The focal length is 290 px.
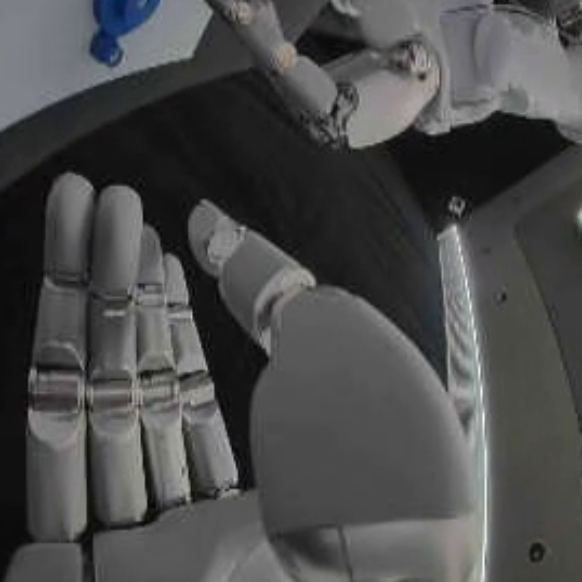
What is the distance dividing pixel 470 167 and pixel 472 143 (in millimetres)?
185

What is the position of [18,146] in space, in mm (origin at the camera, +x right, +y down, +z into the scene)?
(-214, -104, 159)

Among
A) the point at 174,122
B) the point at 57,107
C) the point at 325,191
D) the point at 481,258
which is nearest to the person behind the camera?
the point at 57,107

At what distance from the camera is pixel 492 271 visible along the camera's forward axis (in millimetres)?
2091

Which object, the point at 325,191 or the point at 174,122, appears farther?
the point at 325,191

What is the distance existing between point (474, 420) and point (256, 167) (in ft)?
5.258

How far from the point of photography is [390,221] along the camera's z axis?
74.29 inches

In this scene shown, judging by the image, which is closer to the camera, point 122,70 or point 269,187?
point 122,70

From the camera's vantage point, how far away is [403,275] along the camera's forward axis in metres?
1.726

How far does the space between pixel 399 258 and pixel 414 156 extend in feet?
4.437

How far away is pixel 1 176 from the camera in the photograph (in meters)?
0.156

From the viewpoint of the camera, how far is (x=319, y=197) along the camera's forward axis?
1.334 m

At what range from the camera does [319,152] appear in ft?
4.957

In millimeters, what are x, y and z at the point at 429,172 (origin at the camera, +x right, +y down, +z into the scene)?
(1368, -936, 2657)

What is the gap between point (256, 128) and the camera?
119.4 cm

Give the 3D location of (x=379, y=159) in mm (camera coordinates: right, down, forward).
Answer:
(731, -854, 2260)

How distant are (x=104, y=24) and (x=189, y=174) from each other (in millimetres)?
739

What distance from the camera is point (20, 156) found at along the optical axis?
0.551 ft

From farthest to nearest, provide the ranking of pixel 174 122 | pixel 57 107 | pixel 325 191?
pixel 325 191, pixel 174 122, pixel 57 107

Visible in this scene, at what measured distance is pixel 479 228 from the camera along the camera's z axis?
2461 mm

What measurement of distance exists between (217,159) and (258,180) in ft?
0.578

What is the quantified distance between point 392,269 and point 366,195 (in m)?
0.396

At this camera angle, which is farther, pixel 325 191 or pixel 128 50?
pixel 325 191
